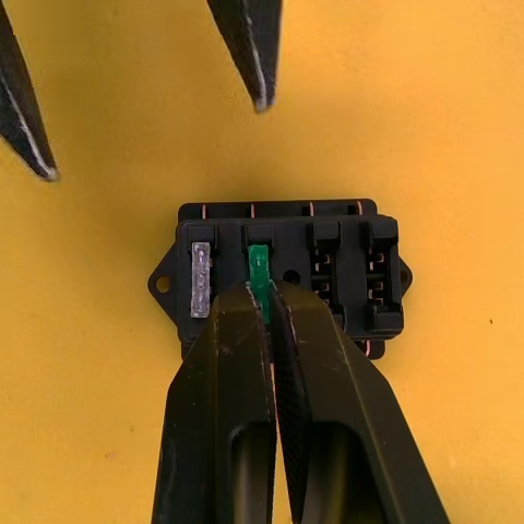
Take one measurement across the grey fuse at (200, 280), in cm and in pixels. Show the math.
Actual size ≈ 2.0 cm
Edge pixels: (200, 318), (201, 242)
Size in pixels = sqrt((201 - 200)^2 + (318 - 242)^2) = 76 px
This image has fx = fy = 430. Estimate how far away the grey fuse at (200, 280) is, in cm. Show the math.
Distance from the camera = focal length * actual size / size in pixels = 430 * 2.0 / 76 = 11.3 cm
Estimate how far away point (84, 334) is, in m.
0.14
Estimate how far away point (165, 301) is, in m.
0.13
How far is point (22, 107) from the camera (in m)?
0.08
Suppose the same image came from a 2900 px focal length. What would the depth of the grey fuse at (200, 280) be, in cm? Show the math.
Distance from the camera = focal length * actual size / size in pixels = 2900 * 2.0 / 76 = 76.3 cm
